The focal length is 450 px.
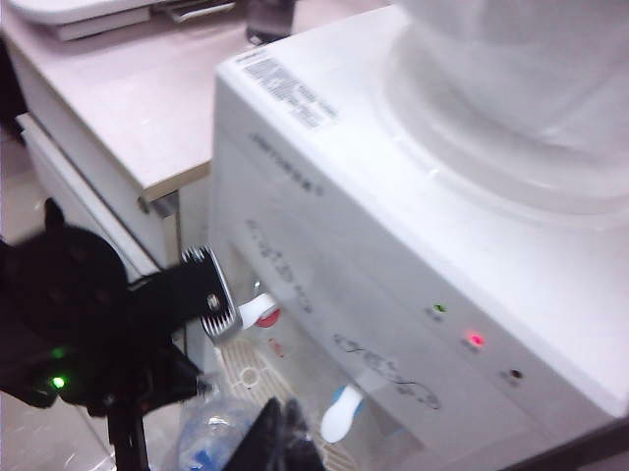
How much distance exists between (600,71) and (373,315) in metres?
0.173

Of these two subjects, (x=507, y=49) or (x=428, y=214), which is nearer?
(x=507, y=49)

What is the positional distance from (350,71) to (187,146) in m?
0.284

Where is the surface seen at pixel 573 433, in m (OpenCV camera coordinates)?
(0.122, 0.096, 0.216)

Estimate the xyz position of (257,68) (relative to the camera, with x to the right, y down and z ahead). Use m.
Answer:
(-0.041, -0.108, 0.292)

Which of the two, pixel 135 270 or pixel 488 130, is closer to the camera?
pixel 488 130

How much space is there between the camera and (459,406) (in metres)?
0.265

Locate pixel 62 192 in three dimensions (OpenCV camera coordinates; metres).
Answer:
(-0.451, -0.072, 0.786)

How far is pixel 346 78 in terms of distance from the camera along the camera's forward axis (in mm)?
305

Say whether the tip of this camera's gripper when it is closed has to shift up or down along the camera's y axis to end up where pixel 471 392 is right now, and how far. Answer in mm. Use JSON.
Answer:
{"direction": "down", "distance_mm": 51}

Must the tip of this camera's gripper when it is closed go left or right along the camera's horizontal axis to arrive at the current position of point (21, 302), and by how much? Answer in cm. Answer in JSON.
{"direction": "left", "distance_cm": 12.0}

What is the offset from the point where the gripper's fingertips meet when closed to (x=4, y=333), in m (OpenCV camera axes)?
(-0.126, 0.005, 0.096)

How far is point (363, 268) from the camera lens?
26.8cm

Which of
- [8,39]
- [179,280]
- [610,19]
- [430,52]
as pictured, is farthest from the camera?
[8,39]

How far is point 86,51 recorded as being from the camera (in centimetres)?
60.2

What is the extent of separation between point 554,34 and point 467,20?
0.036 meters

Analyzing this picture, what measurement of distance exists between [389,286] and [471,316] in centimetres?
4.9

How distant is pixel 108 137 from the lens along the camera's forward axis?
1.692 ft

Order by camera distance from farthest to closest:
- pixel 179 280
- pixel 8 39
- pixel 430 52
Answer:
pixel 8 39 → pixel 179 280 → pixel 430 52

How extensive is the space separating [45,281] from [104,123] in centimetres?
38.1

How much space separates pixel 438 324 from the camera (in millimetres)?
243

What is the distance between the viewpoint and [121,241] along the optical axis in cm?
66.2

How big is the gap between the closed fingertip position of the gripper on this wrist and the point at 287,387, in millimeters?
485

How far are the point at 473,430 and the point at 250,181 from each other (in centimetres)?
21.5

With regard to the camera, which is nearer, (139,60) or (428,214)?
(428,214)

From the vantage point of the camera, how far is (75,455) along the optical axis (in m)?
0.960

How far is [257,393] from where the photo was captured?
21.41 inches
